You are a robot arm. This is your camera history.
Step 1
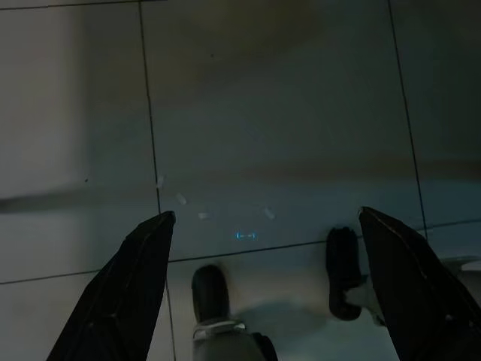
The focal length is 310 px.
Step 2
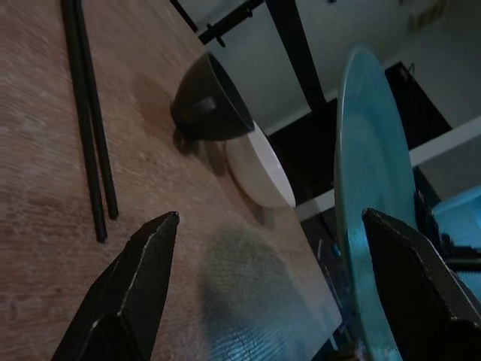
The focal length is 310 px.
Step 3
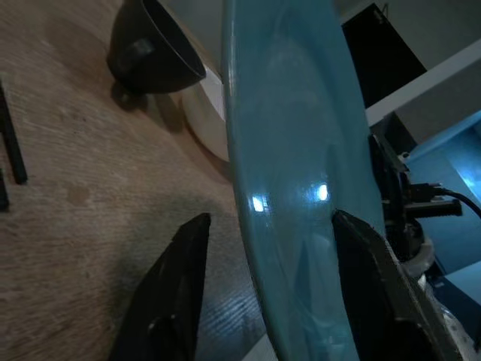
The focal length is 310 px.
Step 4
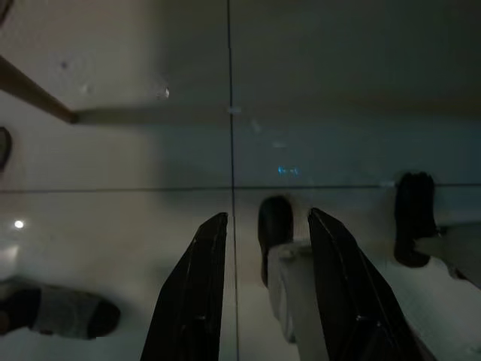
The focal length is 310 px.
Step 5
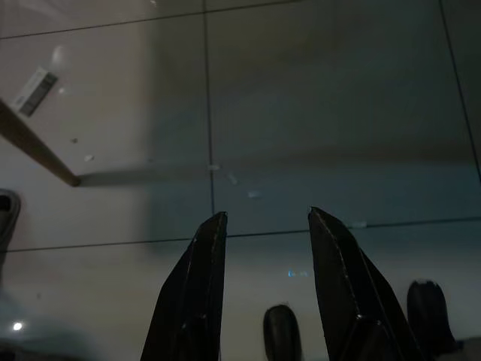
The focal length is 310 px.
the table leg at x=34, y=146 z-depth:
20.9 inches
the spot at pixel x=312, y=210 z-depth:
4.3 inches
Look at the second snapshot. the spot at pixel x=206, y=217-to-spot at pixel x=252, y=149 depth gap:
3.9 inches
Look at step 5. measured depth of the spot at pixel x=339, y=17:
32.0 inches
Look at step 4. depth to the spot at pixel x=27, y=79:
17.2 inches
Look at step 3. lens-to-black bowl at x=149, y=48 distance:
9.7 inches
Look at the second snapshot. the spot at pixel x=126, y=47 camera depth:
11.6 inches
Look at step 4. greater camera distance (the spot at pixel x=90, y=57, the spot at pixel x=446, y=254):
the spot at pixel x=90, y=57
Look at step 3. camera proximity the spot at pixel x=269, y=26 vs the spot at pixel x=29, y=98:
the spot at pixel x=269, y=26
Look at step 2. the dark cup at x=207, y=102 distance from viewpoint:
11.0 inches
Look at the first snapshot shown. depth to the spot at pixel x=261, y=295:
24.5 inches
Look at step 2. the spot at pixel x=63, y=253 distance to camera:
5.0 inches
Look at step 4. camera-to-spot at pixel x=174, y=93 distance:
24.2 inches
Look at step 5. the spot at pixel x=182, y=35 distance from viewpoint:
32.0 inches
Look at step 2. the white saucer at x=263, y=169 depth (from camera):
14.7 inches
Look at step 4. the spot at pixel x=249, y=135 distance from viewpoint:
24.2 inches
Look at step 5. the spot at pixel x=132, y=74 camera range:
31.2 inches
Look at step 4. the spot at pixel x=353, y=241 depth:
3.6 inches
